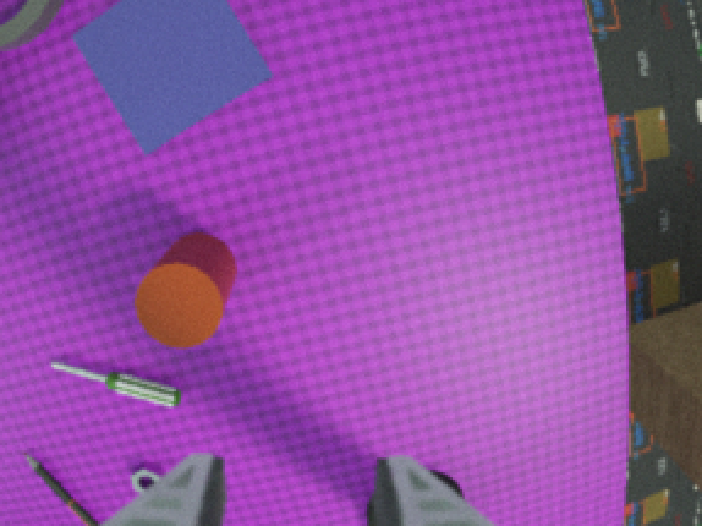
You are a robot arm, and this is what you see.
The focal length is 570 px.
I want to know how far the screwdriver at pixel <130, 385> is from the nut at pixel <147, 470>. Use cm. Format: JSON

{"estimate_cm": 8.2}

depth from camera for the cylinder at pixel <187, 292>
Use cm. Format: JSON

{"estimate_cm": 32.4}

Estimate the distance that separates the point at <72, 250> and the cylinder at pixel <187, 292>. Use cm. Format: JSON

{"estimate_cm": 13.1}

how far away is the screwdriver at pixel <130, 385> from the camera in this shot
Use cm. Format: JSON

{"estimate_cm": 40.8}

Please tell me the depth of the nut at pixel <147, 470> as seen from the camera. Use cm. Format: JSON

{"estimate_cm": 43.1}

At what distance from the camera does the point at <402, 130> appear? Use cm. Format: JSON

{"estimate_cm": 38.8}

depth from camera for the tile at pixel <172, 55>
Use cm. Format: JSON

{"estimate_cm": 35.2}

Work out how far the point at <319, 206> is from the camera's viewpoint. Use cm. Format: JSON

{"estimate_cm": 39.8}

